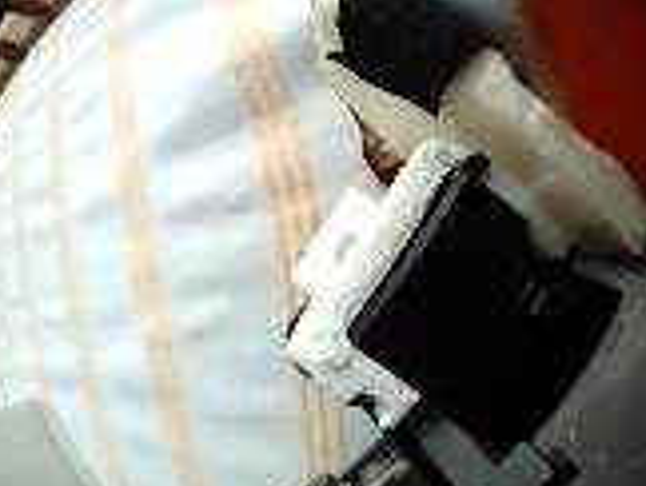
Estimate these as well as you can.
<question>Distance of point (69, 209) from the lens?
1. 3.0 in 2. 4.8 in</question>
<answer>2</answer>
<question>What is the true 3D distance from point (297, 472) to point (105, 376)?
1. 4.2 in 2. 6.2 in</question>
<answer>1</answer>
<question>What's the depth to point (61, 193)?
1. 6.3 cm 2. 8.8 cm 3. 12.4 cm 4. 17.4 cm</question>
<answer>3</answer>
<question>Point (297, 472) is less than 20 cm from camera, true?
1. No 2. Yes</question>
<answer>2</answer>
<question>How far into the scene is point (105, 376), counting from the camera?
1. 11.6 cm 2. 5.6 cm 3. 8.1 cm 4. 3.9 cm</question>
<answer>1</answer>
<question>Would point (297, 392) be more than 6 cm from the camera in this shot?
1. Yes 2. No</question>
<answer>1</answer>
